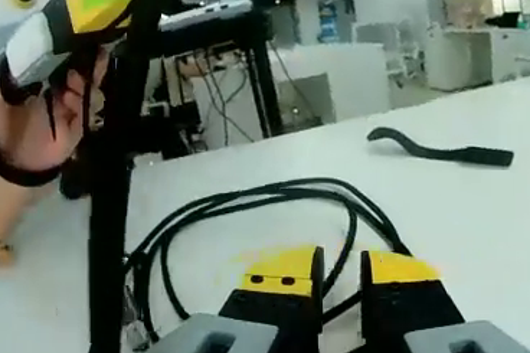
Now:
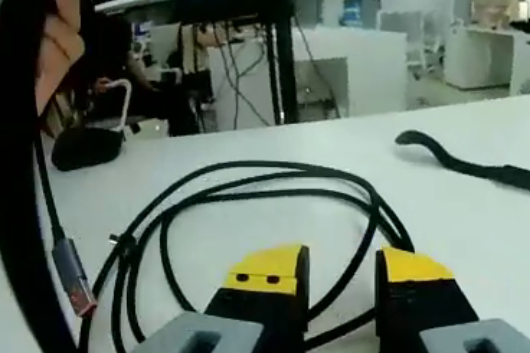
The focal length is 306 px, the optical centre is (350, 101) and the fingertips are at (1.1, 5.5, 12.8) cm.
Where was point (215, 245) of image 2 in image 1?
[212, 251]
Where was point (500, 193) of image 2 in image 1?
[464, 173]
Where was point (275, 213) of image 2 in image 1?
[263, 217]
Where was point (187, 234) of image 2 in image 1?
[187, 249]
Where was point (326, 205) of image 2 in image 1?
[312, 208]
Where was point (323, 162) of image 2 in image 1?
[303, 168]
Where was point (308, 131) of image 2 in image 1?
[289, 144]
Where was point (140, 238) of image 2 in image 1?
[148, 255]
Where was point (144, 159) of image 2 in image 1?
[144, 181]
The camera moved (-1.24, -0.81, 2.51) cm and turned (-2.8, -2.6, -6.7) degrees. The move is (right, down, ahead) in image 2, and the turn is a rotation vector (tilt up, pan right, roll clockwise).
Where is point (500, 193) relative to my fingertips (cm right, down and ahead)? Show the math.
In image 1: (464, 173)
Lens distortion: too large to triangulate
Estimated depth ≈ 19.6 cm
Right of the camera ≈ 10.9 cm
Down from the camera ≈ 6.7 cm
Offset = (right, down, depth) - fingertips = (10.9, 6.7, 19.6) - (1.1, 5.5, 12.8) = (9.8, 1.2, 6.8) cm
Between the fingers? no
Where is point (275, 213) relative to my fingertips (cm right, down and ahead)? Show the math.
In image 1: (263, 217)
Lens distortion: large, but it mostly cancels out here
Corrected for the turn = (263, 217) rotated by (2.8, 2.6, 6.7) degrees = (267, 189)
Disparity in y = 189 - 213 = -24 px
Pixels from centre = 189 - 101 = 88 px
Depth = (focal length × move down - pixels from centre × move ahead) / disparity = (306 × (-0.81) - 88 × 2.51) / (-24) = (-247.86 - 220.88) / (-24) = -468.74 / (-24) = 19.5 cm
Right of the camera ≈ -5.1 cm
Down from the camera ≈ 7.7 cm
Offset = (right, down, depth) - fingertips = (-5.1, 7.7, 19.5) - (1.1, 5.5, 12.8) = (-6.2, 2.2, 6.7) cm
Between the fingers? no
